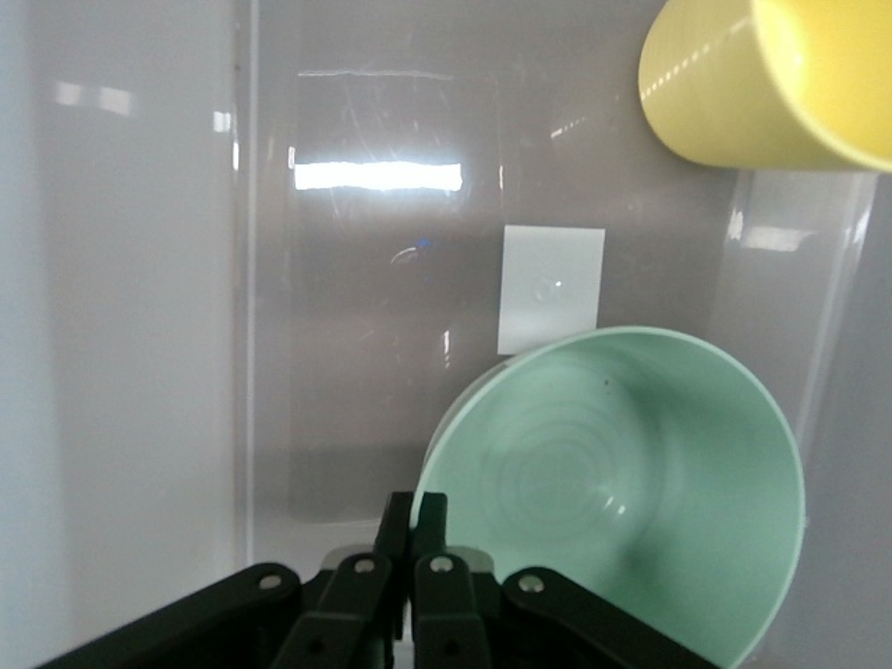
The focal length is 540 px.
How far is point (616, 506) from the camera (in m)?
0.198
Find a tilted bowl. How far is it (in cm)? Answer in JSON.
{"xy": [629, 487], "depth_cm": 19.7}
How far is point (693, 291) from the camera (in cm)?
19.5
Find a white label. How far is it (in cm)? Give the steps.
Position in the image: (552, 287)
Edges: (501, 289), (599, 294)
Apparent size = √((599 − 501)² + (294 − 289)²) = 98 px
Real size ≈ 3.5 cm
Depth = focal length × real size / apparent size = 540 × 3.5 / 98 = 19.3 cm
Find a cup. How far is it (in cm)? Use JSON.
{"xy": [761, 82], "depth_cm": 10.8}
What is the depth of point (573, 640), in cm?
9.5
